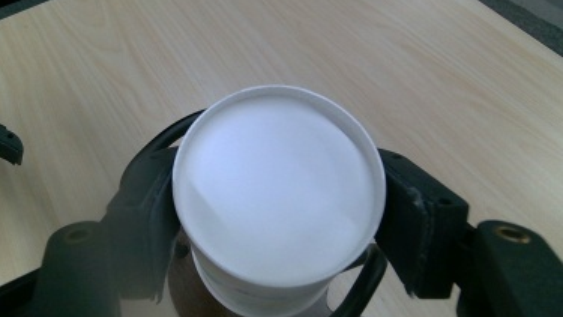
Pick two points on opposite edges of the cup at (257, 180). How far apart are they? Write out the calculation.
Actual size ≈ 5.2 cm
Edges: (197, 119), (344, 267)
Size in the image = √((344 - 197)² + (267 - 119)²) = 209 px
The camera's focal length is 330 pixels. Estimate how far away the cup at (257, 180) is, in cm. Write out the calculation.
Distance from the camera = focal length × actual size / size in the image = 330 × 5.2 / 209 = 8.2 cm
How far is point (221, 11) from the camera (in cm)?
33.8
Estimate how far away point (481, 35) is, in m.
0.315
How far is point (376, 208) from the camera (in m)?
0.079
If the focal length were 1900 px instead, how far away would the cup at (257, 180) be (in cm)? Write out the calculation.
Distance from the camera = focal length × actual size / size in the image = 1900 × 5.2 / 209 = 47.3 cm
